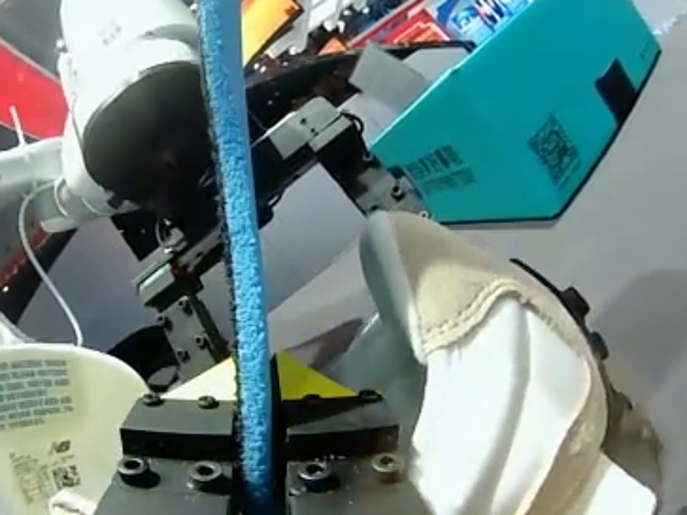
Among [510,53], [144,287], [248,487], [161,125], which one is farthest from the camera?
[510,53]

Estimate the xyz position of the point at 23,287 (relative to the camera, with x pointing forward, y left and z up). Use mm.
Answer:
(2459, 2516, -322)

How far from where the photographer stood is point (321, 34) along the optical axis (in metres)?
6.752

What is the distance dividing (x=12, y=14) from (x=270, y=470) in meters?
6.540

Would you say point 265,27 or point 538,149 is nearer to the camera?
point 538,149

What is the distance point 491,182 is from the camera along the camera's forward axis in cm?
33.6

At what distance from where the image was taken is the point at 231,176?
0.076 metres

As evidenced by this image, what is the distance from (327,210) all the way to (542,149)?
7.537 ft

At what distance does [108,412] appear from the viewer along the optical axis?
0.105 meters

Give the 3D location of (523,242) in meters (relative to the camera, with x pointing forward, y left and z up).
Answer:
(0.303, -0.148, 0.009)

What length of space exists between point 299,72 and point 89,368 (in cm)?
264.1

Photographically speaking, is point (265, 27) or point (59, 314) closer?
point (59, 314)

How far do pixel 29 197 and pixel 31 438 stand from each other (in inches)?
24.14

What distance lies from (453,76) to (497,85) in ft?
0.116

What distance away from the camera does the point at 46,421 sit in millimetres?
91

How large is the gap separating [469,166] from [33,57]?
6.690 metres

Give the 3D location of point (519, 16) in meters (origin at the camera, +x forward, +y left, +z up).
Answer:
(0.269, -0.160, 0.191)

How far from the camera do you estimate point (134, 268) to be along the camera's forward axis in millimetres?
2439

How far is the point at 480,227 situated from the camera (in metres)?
0.405

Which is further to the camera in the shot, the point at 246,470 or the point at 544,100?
the point at 544,100

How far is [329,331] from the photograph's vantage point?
0.481 m

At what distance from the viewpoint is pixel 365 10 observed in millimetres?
6748

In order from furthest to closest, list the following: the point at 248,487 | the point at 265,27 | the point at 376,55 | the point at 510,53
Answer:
the point at 265,27 → the point at 376,55 → the point at 510,53 → the point at 248,487
